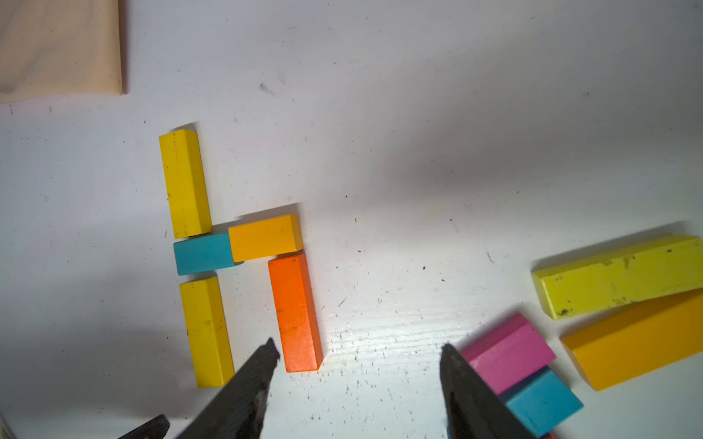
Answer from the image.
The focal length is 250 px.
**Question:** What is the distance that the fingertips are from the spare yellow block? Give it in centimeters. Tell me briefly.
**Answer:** About 18.4 centimetres.

